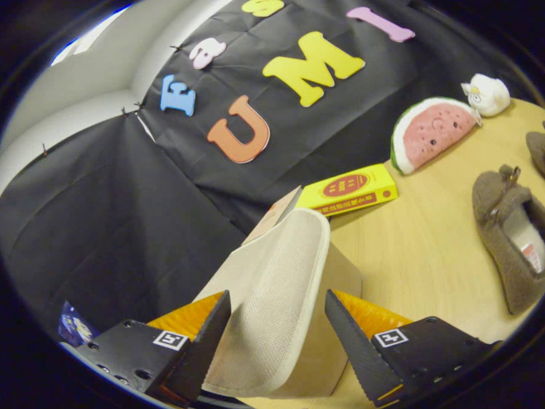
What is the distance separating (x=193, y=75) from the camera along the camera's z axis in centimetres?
78.6

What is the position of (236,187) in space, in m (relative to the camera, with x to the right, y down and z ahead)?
(-0.189, -0.102, 1.000)

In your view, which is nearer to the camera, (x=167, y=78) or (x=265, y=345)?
(x=265, y=345)

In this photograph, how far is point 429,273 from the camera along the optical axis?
175 millimetres

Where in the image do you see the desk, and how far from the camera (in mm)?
(423, 250), 216 mm

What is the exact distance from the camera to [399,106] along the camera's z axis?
539mm

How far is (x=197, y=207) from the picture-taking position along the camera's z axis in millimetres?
1046

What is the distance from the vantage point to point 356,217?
0.46 meters

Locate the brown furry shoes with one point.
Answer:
(516, 239)

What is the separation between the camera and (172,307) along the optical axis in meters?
0.77

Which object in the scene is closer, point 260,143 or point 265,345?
point 265,345

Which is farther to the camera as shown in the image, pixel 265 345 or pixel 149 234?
pixel 149 234

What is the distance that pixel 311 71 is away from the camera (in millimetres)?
602

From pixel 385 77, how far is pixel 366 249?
736 mm

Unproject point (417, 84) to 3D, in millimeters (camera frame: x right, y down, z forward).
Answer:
(561, -551, 443)

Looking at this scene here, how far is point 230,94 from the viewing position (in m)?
0.79

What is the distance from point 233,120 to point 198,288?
988mm

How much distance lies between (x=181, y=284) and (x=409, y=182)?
1.07m

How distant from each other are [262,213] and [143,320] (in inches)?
38.63
